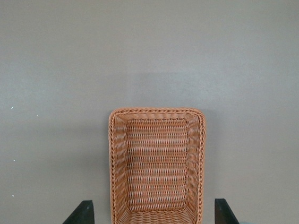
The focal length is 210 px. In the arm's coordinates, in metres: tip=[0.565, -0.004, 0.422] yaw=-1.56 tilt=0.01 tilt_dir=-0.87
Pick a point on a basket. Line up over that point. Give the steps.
Basket: at (116, 170)
Where the gripper would land: (162, 133)
Error right in the image ≈ -0.120 m
Error up in the image ≈ -0.090 m
Image right, in the arm's axes = (cos(yaw), sin(yaw)) = (cos(-1.56), sin(-1.56)) = (0.011, -1.000)
Image up, in the arm's axes = (-sin(yaw), cos(yaw)) = (1.000, 0.011)
Move = error right × image right + error up × image up = -0.120 × (0.011, -1.000) + (-0.090) × (1.000, 0.011) = (-0.091, 0.119) m
Target = tip + move = (0.565, -0.004) + (-0.091, 0.119) = (0.474, 0.115) m
Distance to move = √((-0.091)² + 0.119²) = 0.150 m
Lined up already (within 0.02 m)? 0.150 ≥ 0.02, so no
